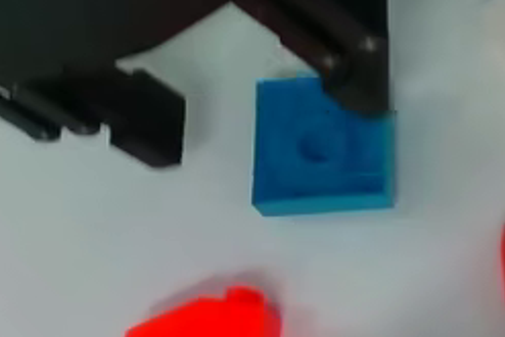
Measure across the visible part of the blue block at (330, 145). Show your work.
Actual size ≈ 3.3 cm
Edges: (254, 145), (393, 145)
Size in the image = 393 − 254 = 139 px
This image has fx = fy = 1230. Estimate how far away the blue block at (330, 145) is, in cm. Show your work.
Depth = focal length × actual size / size in the image = 1230 × 3.3 / 139 = 29.2 cm
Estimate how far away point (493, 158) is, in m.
0.282
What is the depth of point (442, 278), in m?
0.275
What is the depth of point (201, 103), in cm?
31.5
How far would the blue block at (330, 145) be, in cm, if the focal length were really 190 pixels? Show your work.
Depth = focal length × actual size / size in the image = 190 × 3.3 / 139 = 4.5 cm
